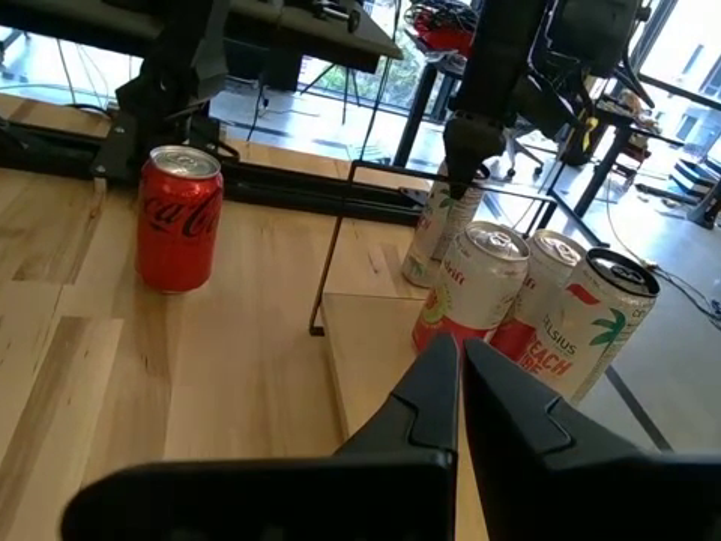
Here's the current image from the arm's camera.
To move the silver can located at (592, 320) toward the middle of the image, do I slide it left or right?
A: left B: right
A
If this photo were flipped left-to-right, on which side would the silver can located at (592, 320) appear, left or right?
A: left B: right
A
If the robot grabbed at the view's centre and missed the red can located at (182, 182), which way should the next attempt move, left or right?
A: left B: right
A
If the picture loses rows of pixels from its bottom, does the red can located at (182, 182) outlast the silver can located at (592, 320)?
A: no B: yes
B
